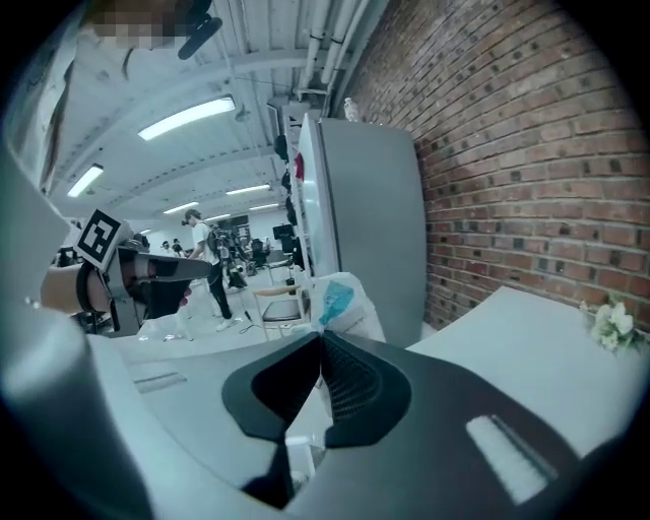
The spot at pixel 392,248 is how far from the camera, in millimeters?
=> 661 mm.
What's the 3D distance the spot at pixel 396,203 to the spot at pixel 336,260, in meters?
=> 0.379 m.
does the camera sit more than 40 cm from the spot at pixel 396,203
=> Yes.
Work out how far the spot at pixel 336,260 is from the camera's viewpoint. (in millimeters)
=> 614 mm.
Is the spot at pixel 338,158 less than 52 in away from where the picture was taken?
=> Yes.
